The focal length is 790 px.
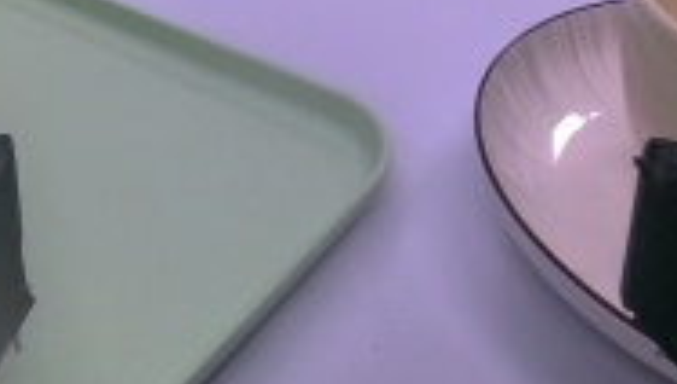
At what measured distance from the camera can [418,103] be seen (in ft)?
0.962

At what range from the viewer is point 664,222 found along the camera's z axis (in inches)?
3.65

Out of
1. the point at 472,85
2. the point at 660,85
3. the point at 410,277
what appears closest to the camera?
the point at 660,85

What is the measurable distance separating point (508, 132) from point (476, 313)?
0.206 ft

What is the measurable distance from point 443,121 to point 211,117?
0.082 metres

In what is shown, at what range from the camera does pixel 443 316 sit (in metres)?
0.220

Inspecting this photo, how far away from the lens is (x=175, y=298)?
215 mm

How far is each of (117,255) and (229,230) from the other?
3.4 cm

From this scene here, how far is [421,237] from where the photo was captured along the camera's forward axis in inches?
9.53

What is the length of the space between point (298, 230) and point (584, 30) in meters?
0.130

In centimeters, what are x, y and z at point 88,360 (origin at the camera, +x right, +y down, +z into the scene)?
(-6.4, 4.3, 19.8)

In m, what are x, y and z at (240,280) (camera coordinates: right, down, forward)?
(-0.028, 0.025, 0.222)

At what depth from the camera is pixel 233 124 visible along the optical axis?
273 millimetres

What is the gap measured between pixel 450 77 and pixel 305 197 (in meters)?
0.090

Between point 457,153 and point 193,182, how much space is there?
90 mm

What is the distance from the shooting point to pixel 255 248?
0.757 feet

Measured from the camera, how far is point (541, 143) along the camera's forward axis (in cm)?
26.4

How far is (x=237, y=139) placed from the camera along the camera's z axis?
267 millimetres

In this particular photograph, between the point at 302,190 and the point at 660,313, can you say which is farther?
the point at 302,190

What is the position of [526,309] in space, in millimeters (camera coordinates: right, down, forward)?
(50, 31, 223)

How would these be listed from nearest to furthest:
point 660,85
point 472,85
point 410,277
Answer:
point 660,85, point 410,277, point 472,85

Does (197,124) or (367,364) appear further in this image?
(197,124)

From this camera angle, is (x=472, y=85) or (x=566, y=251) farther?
(x=472, y=85)
